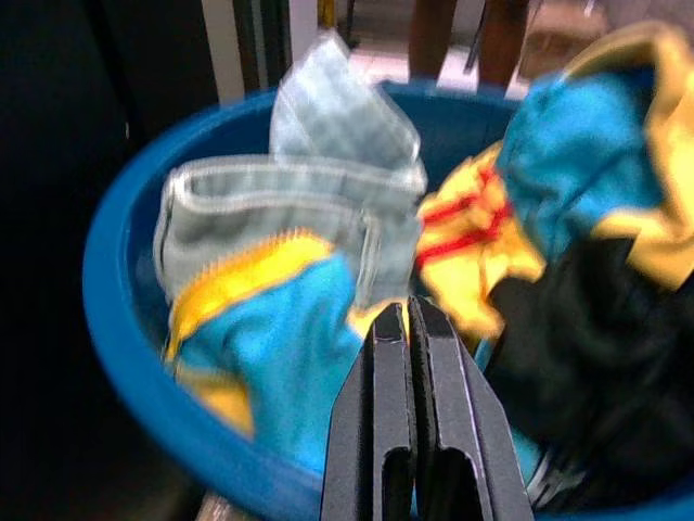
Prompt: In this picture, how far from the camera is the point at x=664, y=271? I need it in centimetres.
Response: Its depth is about 22.3 centimetres.

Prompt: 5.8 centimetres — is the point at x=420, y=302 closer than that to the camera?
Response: No.

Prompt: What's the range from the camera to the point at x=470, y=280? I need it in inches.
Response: Roughly 10.8 inches.

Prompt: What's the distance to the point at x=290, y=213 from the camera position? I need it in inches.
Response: Close to 7.8 inches.

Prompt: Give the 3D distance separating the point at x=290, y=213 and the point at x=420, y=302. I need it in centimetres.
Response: 11.1 centimetres

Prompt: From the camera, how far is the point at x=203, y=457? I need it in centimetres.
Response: The depth is 11.2 centimetres.

